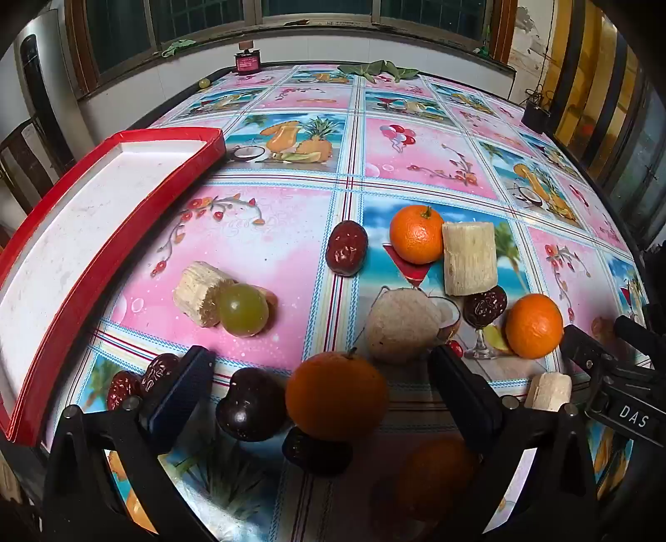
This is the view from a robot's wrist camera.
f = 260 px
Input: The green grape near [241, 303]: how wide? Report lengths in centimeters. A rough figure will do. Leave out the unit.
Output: 2
